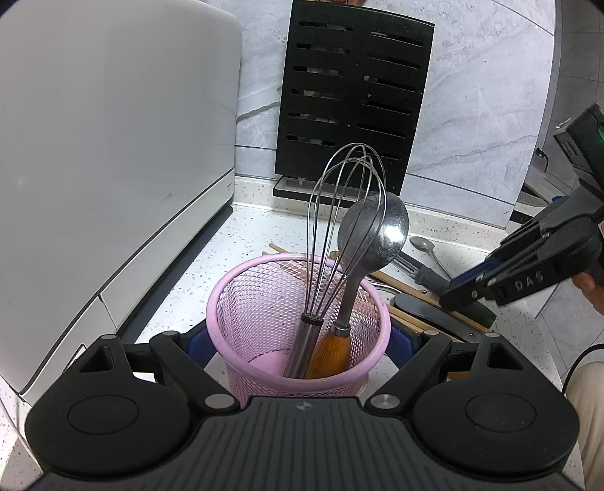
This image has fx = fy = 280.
With the spot at (238,367) set to zero depth, the spot at (433,310) sits at 17.2 centimeters.
The spot at (301,76) and the spot at (75,261) differ in depth, and the closer of them is the spot at (75,261).
The estimated depth of the spot at (132,192) from the camera is 19.1 centimeters.
